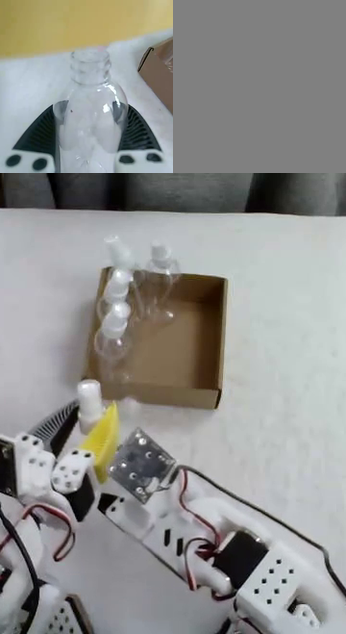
| lens-to-surface at (141, 86) distance | 0.230 m |
| larger camera distance the surface at (44, 115) or the surface at (129, 167) | the surface at (44, 115) |
| the surface at (52, 100) depth from viewpoint | 0.215 m |
| depth to the surface at (49, 69) | 0.239 m |
| the surface at (123, 59) range from camera | 0.254 m |
